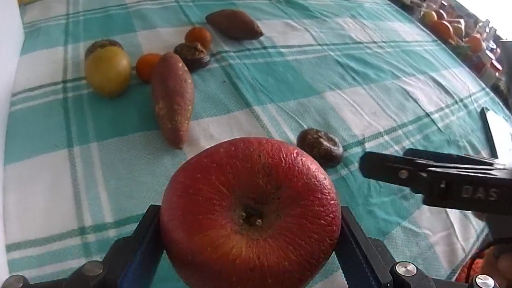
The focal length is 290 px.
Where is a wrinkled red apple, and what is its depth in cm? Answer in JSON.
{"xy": [250, 218], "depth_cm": 8.9}
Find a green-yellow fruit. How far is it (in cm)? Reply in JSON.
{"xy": [108, 67], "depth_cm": 24.4}
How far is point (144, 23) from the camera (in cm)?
37.2
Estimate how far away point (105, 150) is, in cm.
23.0
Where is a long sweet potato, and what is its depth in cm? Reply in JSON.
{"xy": [171, 79], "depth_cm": 25.0}
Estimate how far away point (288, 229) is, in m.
0.08
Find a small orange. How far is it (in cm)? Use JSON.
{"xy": [145, 67], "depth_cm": 28.1}
